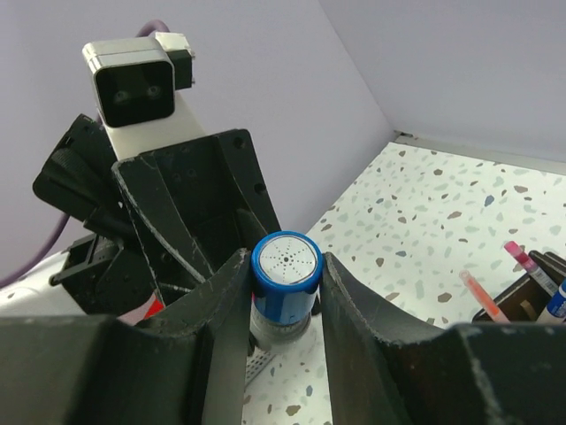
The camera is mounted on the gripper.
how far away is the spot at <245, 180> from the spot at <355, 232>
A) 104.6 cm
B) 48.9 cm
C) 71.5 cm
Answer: B) 48.9 cm
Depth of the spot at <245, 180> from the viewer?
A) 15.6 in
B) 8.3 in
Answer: B) 8.3 in
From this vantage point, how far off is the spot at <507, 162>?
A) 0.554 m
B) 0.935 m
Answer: A) 0.554 m
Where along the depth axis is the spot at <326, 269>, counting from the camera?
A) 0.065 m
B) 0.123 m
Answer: B) 0.123 m
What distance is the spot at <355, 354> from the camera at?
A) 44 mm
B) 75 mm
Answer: B) 75 mm
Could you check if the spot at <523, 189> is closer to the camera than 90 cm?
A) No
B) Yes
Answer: B) Yes
